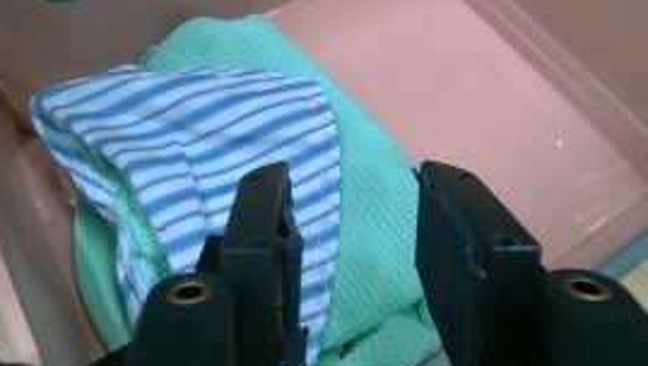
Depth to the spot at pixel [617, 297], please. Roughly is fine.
7 centimeters.

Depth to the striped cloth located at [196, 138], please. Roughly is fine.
20 centimeters.

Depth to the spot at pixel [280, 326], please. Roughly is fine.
8 centimeters.

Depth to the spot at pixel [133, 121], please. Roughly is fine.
19 centimeters.

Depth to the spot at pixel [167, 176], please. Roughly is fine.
18 centimeters.

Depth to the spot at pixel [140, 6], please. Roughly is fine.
22 centimeters.

